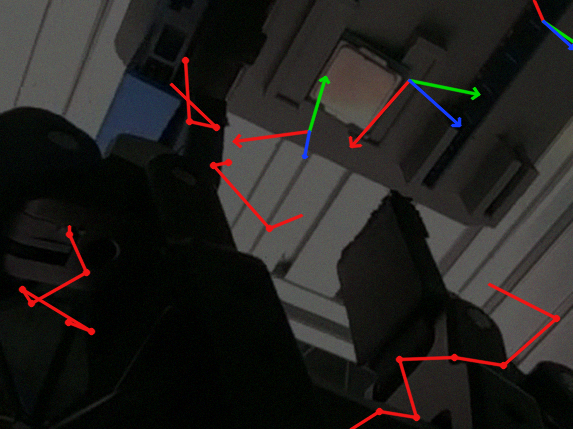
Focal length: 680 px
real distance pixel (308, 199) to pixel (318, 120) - 5.2 centimetres
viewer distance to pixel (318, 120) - 32.7 centimetres
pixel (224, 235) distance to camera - 10.3 centimetres
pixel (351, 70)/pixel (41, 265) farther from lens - pixel (351, 70)
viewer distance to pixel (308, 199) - 36.3 centimetres
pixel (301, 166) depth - 35.2 centimetres
